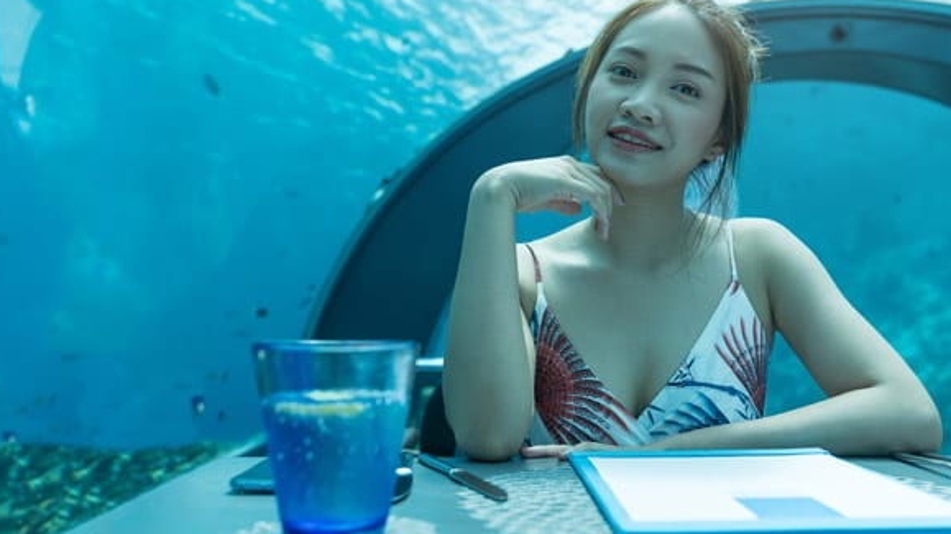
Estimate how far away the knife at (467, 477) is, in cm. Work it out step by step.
Edge pixels: (416, 455), (508, 499)
True size parallel to the image plane ≈ 11.1 cm
Size in pixels = √((508 − 416)² + (499 − 455)²) = 102 px
Focal length ≈ 720 px
Depth = focal length × true size ÷ size in pixels = 720 × 11.1 ÷ 102 = 78.4 cm
